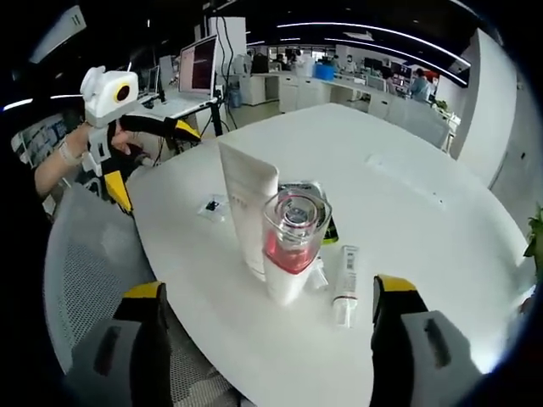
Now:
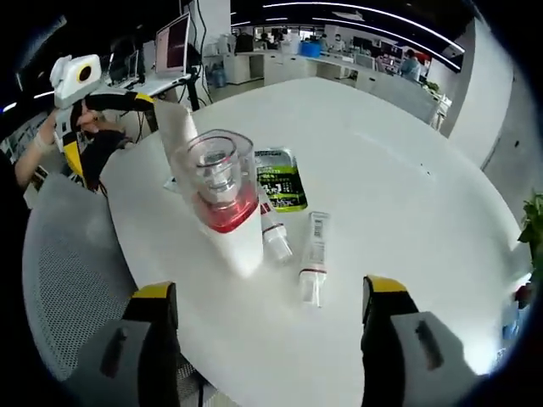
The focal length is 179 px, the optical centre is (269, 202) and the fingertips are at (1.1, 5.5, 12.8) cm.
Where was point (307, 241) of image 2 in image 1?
[341, 272]
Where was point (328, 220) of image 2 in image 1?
[358, 253]
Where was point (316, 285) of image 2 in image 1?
[348, 310]
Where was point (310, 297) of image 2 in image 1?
[342, 320]
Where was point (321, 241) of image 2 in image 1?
[353, 272]
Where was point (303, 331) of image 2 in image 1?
[335, 349]
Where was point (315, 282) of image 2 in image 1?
[347, 308]
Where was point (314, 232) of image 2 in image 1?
[347, 264]
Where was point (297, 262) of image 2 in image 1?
[331, 290]
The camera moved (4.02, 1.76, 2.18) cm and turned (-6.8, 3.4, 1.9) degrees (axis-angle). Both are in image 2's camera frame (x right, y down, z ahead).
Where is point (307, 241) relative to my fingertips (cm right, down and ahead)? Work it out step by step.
Match in image 1: (341, 272)
Lens distortion: too large to triangulate
Depth by eye ≈ 20.1 cm
Right of the camera ≈ 4.4 cm
Down from the camera ≈ 4.5 cm
From the fingertips = (right, down, depth) − fingertips = (4.4, 4.5, 20.1) − (1.1, 5.5, 12.8) = (3.3, -1.0, 7.3) cm
Would the fingertips close on that exact spot? no
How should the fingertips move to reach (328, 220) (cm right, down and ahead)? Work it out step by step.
Match in image 1: (358, 253)
Lens distortion: too large to triangulate
Depth by eye ≈ 21.5 cm
Right of the camera ≈ 7.4 cm
Down from the camera ≈ 2.3 cm
From the fingertips = (right, down, depth) − fingertips = (7.4, 2.3, 21.5) − (1.1, 5.5, 12.8) = (6.3, -3.2, 8.7) cm
Would the fingertips close on that exact spot? no
